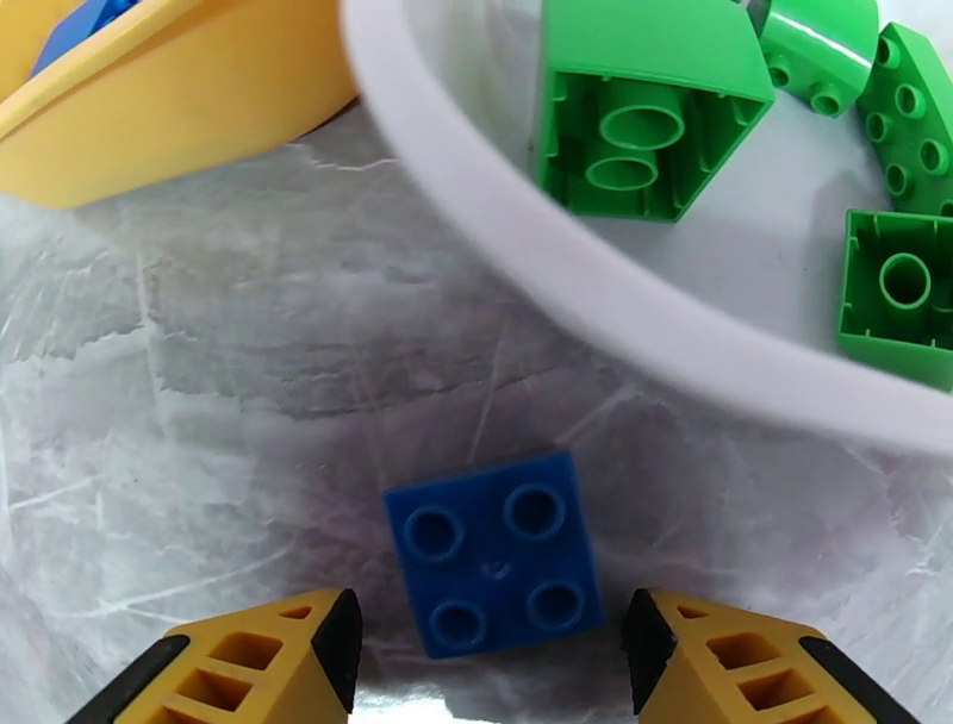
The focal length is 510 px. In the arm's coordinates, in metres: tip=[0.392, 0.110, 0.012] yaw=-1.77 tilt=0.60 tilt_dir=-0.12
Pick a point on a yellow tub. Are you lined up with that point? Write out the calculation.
Yellow tub: at (179, 106)
Spot straight below the gripper: (500, 615)
Error right in the picture: about -0.058 m
Error up in the picture: about 0.094 m
Picture right, in the arm's axes = (cos(yaw), sin(yaw)) = (cos(-1.77), sin(-1.77)) = (-0.198, -0.980)
Picture up, in the arm's axes = (-sin(yaw), cos(yaw)) = (0.980, -0.198)
Move = error right * picture right + error up * picture up = -0.058 * (-0.198, -0.980) + 0.094 * (0.980, -0.198) = (0.104, 0.038) m
New position = tip + move = (0.392, 0.110) + (0.104, 0.038) = (0.496, 0.148) m
Distance to move = sqrt(0.104^2 + 0.038^2) = 0.111 m
Lined up (within 0.02 m)? 0.111 >= 0.02, so no
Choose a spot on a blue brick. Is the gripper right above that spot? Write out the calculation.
Blue brick: at (493, 555)
Spot straight below the gripper: (500, 615)
Error right in the picture: about 0.000 m
Error up in the picture: about 0.017 m
Picture right, in the arm's axes = (cos(yaw), sin(yaw)) = (cos(-1.77), sin(-1.77)) = (-0.198, -0.980)
Picture up, in the arm's axes = (-sin(yaw), cos(yaw)) = (0.980, -0.198)
Move = error right * picture right + error up * picture up = 0.000 * (-0.198, -0.980) + 0.017 * (0.980, -0.198) = (0.017, -0.003) m
New position = tip + move = (0.392, 0.110) + (0.017, -0.003) = (0.409, 0.107) m
Distance to move = sqrt(0.017^2 + (-0.003)^2) = 0.017 m
Lined up (within 0.02 m)? 0.017 < 0.02, so yes
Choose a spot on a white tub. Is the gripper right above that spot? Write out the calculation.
White tub: at (573, 287)
Spot straight below the gripper: (500, 615)
Error right in the picture: about 0.007 m
Error up in the picture: about 0.047 m
Picture right, in the arm's axes = (cos(yaw), sin(yaw)) = (cos(-1.77), sin(-1.77)) = (-0.198, -0.980)
Picture up, in the arm's axes = (-sin(yaw), cos(yaw)) = (0.980, -0.198)
Move = error right * picture right + error up * picture up = 0.007 * (-0.198, -0.980) + 0.047 * (0.980, -0.198) = (0.045, -0.016) m
New position = tip + move = (0.392, 0.110) + (0.045, -0.016) = (0.437, 0.094) m
Distance to move = sqrt(0.045^2 + (-0.016)^2) = 0.048 m
Lined up (within 0.02 m)? 0.048 >= 0.02, so no
